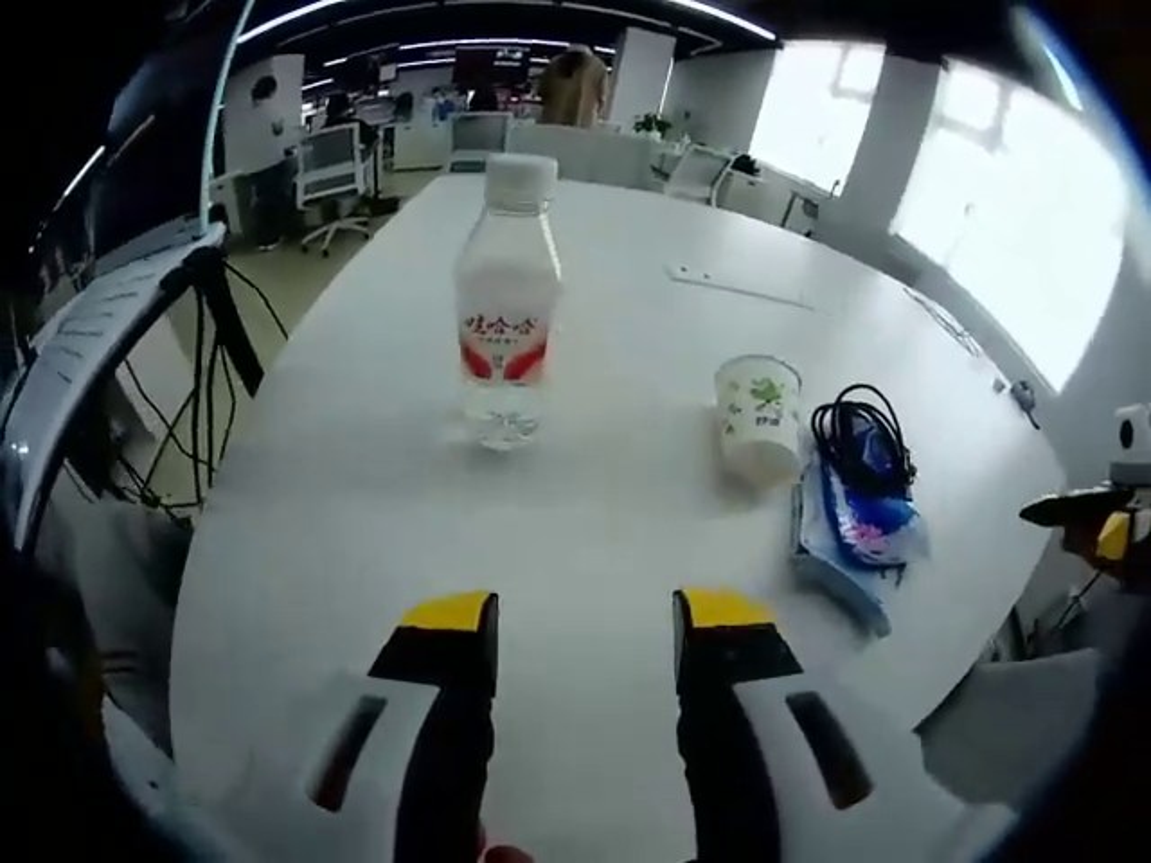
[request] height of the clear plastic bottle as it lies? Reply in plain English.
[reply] It's 17.2 cm tall.
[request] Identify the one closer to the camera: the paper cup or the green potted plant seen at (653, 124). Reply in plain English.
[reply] The paper cup is the nearer one.
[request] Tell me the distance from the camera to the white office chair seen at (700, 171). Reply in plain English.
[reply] 205.1 cm.
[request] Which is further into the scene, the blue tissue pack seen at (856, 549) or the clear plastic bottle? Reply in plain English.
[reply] That's the blue tissue pack.
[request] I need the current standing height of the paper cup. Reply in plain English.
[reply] It stands 6.2 cm high.
